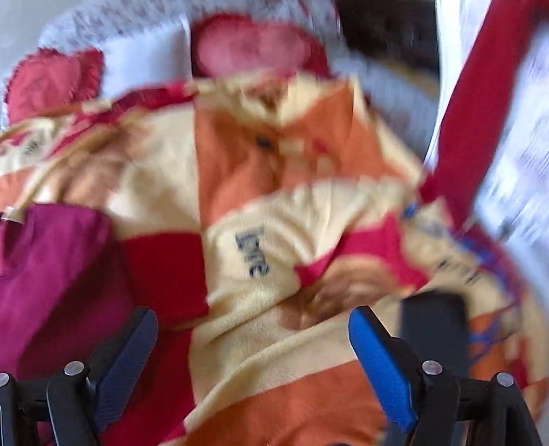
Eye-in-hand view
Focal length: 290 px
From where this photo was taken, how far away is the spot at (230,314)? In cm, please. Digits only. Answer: 21.7
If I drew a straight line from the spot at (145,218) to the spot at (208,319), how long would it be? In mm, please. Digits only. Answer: 130
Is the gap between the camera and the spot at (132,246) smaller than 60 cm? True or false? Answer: True.
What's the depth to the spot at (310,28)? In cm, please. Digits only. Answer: 85.0
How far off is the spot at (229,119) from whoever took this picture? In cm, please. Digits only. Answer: 40.1
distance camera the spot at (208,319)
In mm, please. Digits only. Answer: 214
